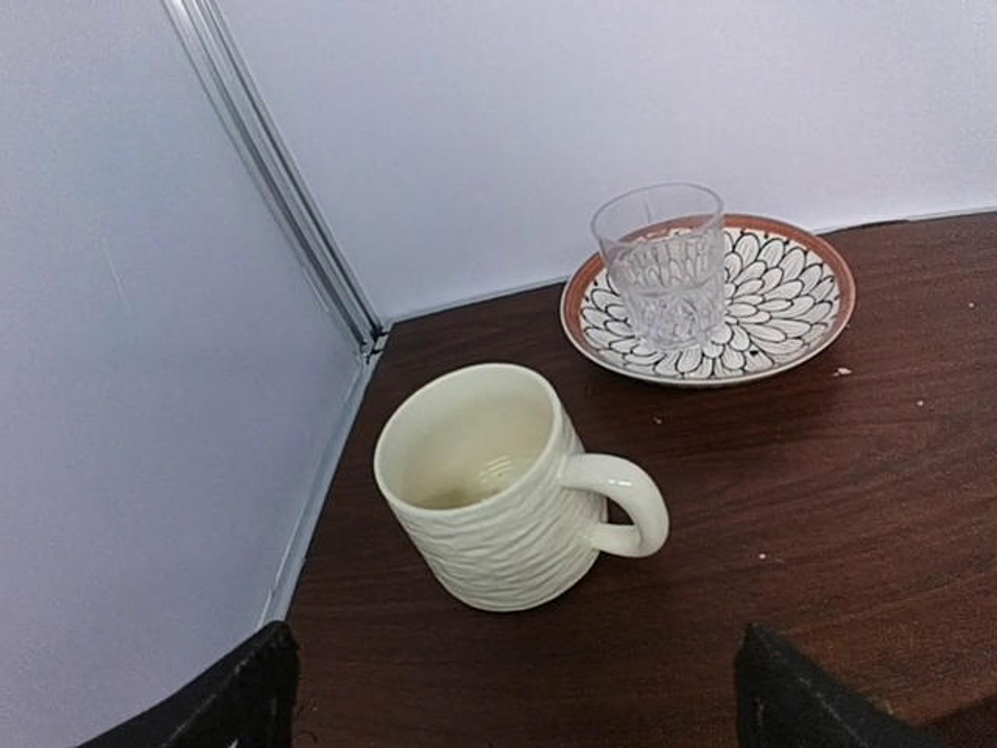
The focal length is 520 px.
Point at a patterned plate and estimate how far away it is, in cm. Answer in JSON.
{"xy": [790, 287], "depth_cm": 34.3}
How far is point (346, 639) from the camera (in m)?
0.264
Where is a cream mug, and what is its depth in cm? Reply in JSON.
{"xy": [521, 497], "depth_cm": 20.5}
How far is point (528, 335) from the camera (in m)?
0.418
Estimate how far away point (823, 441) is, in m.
0.259
